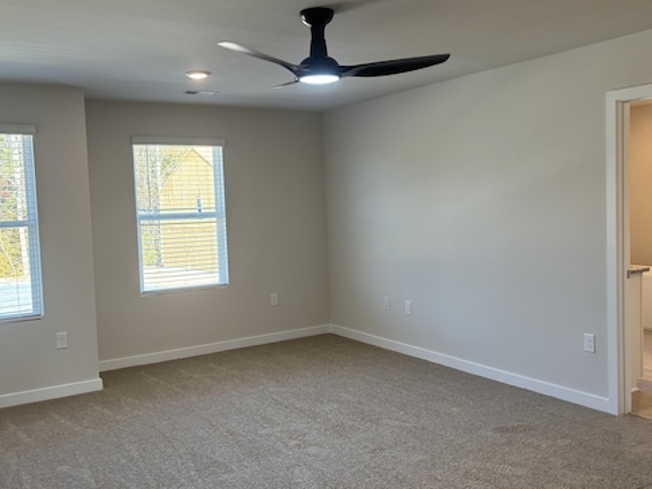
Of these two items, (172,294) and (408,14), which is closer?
(408,14)

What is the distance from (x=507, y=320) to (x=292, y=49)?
258 centimetres

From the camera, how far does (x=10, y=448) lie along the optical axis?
3.83 m

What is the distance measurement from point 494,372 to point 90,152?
153 inches

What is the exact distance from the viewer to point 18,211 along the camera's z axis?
4706 millimetres

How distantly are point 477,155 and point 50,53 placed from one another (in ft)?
10.2

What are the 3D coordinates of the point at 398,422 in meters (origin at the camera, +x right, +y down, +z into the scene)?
(0.47, 1.15, 4.07)

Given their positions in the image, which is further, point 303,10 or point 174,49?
point 174,49

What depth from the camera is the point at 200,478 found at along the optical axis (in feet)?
10.9

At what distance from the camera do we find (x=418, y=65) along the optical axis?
306 cm

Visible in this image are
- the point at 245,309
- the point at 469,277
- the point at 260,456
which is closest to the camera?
the point at 260,456

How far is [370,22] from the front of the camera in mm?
3324

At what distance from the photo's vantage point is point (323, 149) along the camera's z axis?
6798 mm

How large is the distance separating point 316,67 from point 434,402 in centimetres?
255

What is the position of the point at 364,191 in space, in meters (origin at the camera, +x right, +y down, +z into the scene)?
(0.38, -0.52, 6.24)

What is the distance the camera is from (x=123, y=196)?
569 cm

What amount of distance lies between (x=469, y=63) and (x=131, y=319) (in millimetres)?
3631

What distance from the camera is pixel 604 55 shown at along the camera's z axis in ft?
13.2

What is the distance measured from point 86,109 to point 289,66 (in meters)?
3.15

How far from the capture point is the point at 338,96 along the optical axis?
18.7ft

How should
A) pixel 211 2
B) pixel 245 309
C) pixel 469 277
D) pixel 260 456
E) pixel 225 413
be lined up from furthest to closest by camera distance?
1. pixel 245 309
2. pixel 469 277
3. pixel 225 413
4. pixel 260 456
5. pixel 211 2

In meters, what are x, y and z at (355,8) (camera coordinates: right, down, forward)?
(0.14, -1.14, 3.07)

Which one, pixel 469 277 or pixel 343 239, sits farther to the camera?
pixel 343 239
